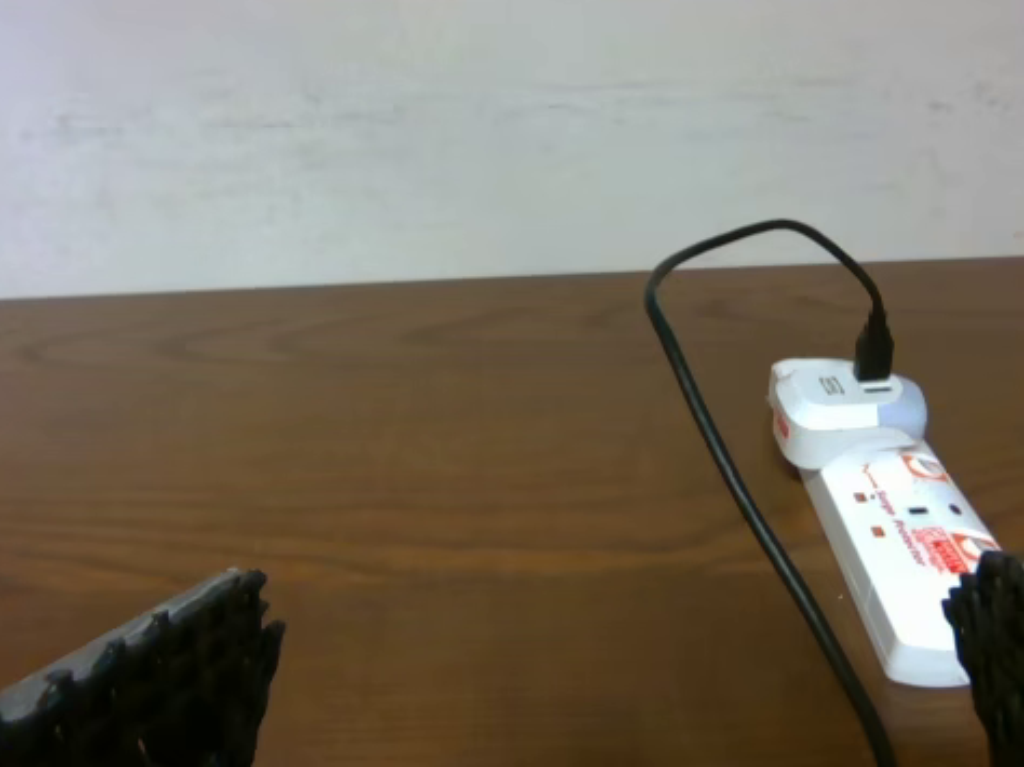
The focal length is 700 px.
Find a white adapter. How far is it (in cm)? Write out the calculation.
Pixel: (906, 530)
Edge pixels: (830, 543), (953, 485)
Size in the image = sqrt((953 - 830)^2 + (543 - 485)^2) = 136 px
True size: about 6.2 cm
Distance = focal length * true size / size in the image = 700 * 6.2 / 136 = 31.9 cm
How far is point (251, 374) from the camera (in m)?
0.492
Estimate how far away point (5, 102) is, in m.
0.540
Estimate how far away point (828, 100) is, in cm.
55.1
